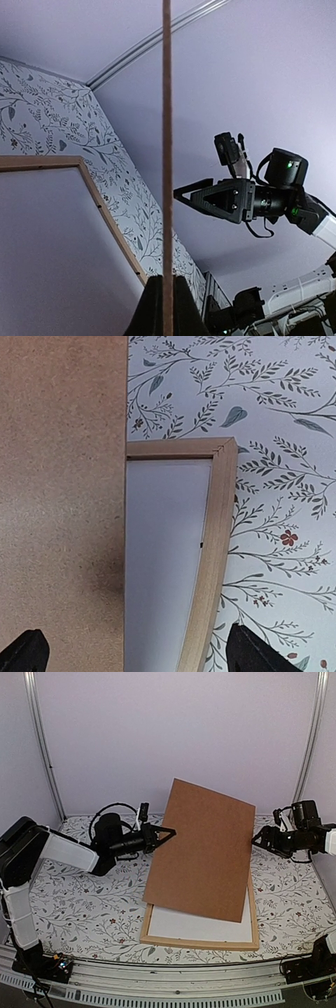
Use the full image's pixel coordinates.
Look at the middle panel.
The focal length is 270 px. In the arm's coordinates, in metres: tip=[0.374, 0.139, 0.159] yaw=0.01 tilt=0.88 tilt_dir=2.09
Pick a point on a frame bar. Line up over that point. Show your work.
Frame bar: at (208, 573)
Going straight down, the gripper lands at: (217, 609)
Offset right in the image ≈ -0.004 m
Offset up in the image ≈ 0.031 m
Image right, in the arm's axes = (cos(yaw), sin(yaw)) = (cos(0.01), sin(0.01)) = (1.000, 0.010)
Image up, in the arm's axes = (-sin(yaw), cos(yaw)) = (-0.010, 1.000)
Move = offset right · image right + offset up · image up = -0.004 · (1.000, 0.010) + 0.031 · (-0.010, 1.000) = (-0.004, 0.031) m
Goal = tip + move = (0.374, 0.139) + (-0.004, 0.031) = (0.370, 0.170) m
Distance to move = √((-0.004)² + 0.031²) = 0.031 m
Lined up before moving (within 0.02 m)? 0.031 ≥ 0.02, so no
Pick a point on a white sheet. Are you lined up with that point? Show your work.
White sheet: at (161, 556)
Going straight down, the gripper lands at: (217, 609)
Offset right in the image ≈ -0.048 m
Offset up in the image ≈ 0.050 m
Image right, in the arm's axes = (cos(yaw), sin(yaw)) = (cos(0.01), sin(0.01)) = (1.000, 0.010)
Image up, in the arm's axes = (-sin(yaw), cos(yaw)) = (-0.010, 1.000)
Move = offset right · image right + offset up · image up = -0.048 · (1.000, 0.010) + 0.050 · (-0.010, 1.000) = (-0.049, 0.050) m
Goal = tip + move = (0.374, 0.139) + (-0.049, 0.050) = (0.325, 0.189) m
Distance to move = √((-0.049)² + 0.050²) = 0.070 m
Lined up (within 0.02 m)? 0.070 ≥ 0.02, so no
